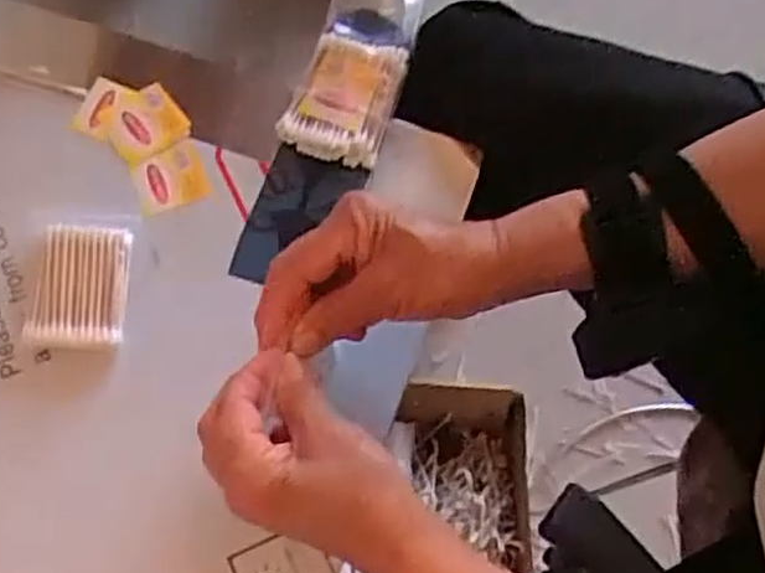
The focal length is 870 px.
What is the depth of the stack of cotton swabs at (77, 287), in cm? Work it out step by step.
Opposite edges: (78, 224), (78, 350)
Physical size ≈ 7.4 cm
Size in the image = 350 − 224 = 126 px
Depth = focal length × physical size ÷ size in the image = 870 × 7.4 ÷ 126 = 51.1 cm
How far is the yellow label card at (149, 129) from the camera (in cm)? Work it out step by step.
Opposite edges: (110, 143), (178, 105)
Physical size ≈ 5.0 cm
Size in the image = √((178 − 110)² + (143 − 105)²) = 78 px
Depth = focal length × physical size ÷ size in the image = 870 × 5.0 ÷ 78 = 55.8 cm
